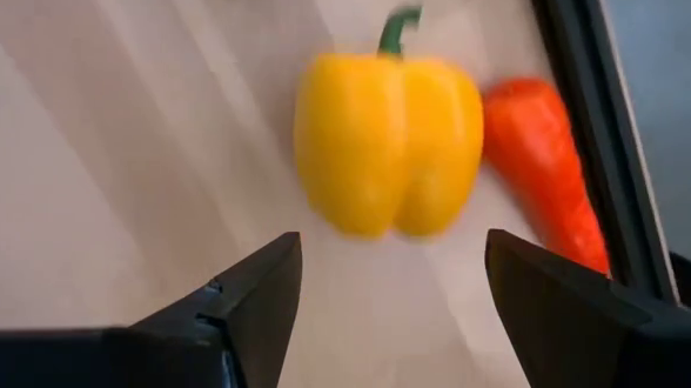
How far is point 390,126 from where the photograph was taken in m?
0.128

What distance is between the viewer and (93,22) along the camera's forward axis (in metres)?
0.177

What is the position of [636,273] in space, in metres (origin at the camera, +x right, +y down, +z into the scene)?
(0.162, 0.044, 0.207)

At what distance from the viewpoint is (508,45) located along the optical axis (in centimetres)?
18.9

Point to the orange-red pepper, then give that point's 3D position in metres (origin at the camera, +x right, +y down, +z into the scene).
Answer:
(544, 165), at (0.090, -0.013, 0.169)

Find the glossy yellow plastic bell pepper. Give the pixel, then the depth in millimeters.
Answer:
(387, 142), 129 millimeters

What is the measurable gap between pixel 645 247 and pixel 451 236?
10.5 cm

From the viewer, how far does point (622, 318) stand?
2.33 inches

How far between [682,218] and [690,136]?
0.155ft

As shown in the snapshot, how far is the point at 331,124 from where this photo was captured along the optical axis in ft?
0.424

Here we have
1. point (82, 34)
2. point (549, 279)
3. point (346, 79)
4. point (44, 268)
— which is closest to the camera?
point (549, 279)

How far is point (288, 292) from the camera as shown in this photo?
0.092 metres

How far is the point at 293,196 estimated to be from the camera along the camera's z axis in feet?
0.661

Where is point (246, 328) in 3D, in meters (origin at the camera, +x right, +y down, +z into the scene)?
(-0.018, 0.024, 0.068)

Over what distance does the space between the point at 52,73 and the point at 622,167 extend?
0.283 metres

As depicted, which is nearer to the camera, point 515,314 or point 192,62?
point 515,314

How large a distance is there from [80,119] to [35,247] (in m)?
0.073

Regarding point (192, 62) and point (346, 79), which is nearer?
point (346, 79)

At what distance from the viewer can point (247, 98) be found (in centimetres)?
18.8
